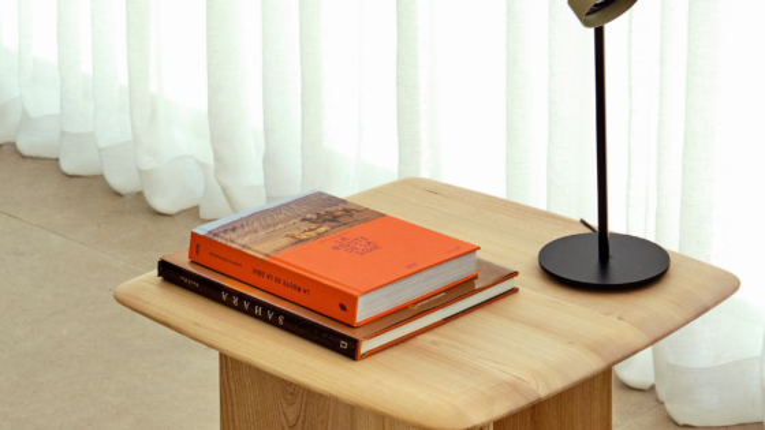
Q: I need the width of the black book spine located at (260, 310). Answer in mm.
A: roughly 21 mm
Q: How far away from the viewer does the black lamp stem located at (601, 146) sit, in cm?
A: Roughly 185.1 cm.
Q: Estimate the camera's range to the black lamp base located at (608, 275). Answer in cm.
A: Roughly 183.2 cm.
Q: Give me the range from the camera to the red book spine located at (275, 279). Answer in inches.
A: The camera is 69.1 in from the red book spine located at (275, 279).
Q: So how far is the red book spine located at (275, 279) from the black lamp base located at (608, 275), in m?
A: 0.396 m or so.
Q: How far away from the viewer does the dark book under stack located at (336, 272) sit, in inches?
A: Looks like 67.9 in.
